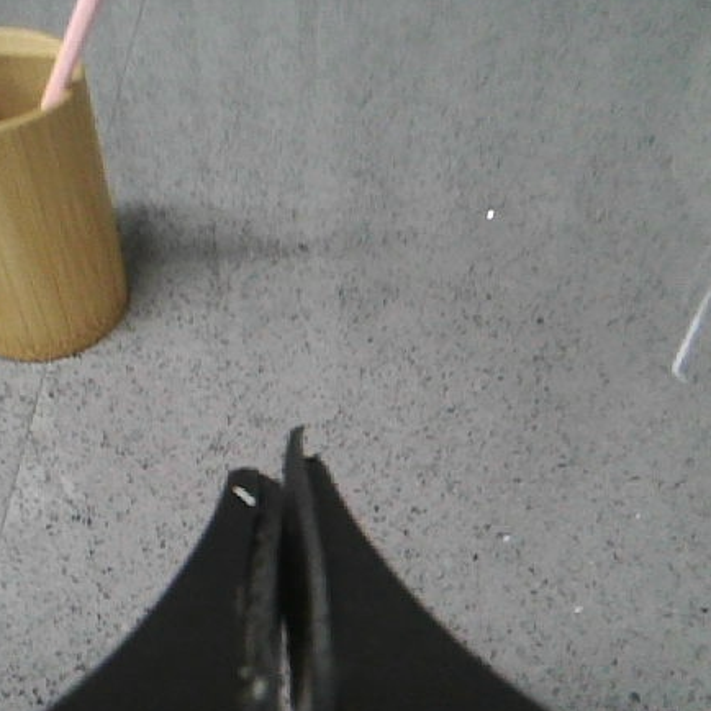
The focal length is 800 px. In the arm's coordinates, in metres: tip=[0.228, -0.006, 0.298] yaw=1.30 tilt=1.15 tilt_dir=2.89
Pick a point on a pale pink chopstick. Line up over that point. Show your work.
Pale pink chopstick: pixel (87, 17)
Spot straight below the gripper: below the image
Offset right in the image ~ -0.065 m
Offset up in the image ~ 0.215 m
Image right, in the arm's axes = (cos(yaw), sin(yaw)) = (cos(1.30), sin(1.30)) = (0.267, 0.964)
Image up, in the arm's axes = (-sin(yaw), cos(yaw)) = (-0.964, 0.267)
Move = offset right * image right + offset up * image up = -0.065 * (0.267, 0.964) + 0.215 * (-0.964, 0.267) = (-0.225, -0.005) m
Target = tip + move = (0.228, -0.006) + (-0.225, -0.005) = (0.003, -0.011) m
Length of the move = sqrt((-0.225)**2 + (-0.005)**2) = 0.225 m
Lined up before moving (within 0.02 m)? 0.225 >= 0.02, so no
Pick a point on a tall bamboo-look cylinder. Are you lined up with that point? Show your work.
Tall bamboo-look cylinder: pixel (5, 194)
Spot straight below the gripper: below the image
Offset right in the image ~ -0.108 m
Offset up in the image ~ 0.193 m
Image right, in the arm's axes = (cos(yaw), sin(yaw)) = (cos(1.30), sin(1.30)) = (0.267, 0.964)
Image up, in the arm's axes = (-sin(yaw), cos(yaw)) = (-0.964, 0.267)
Move = offset right * image right + offset up * image up = -0.108 * (0.267, 0.964) + 0.193 * (-0.964, 0.267) = (-0.215, -0.053) m
Target = tip + move = (0.228, -0.006) + (-0.215, -0.053) = (0.013, -0.059) m
Length of the move = sqrt((-0.215)**2 + (-0.053)**2) = 0.221 m
Lined up (within 0.02 m)? 0.221 >= 0.02, so no
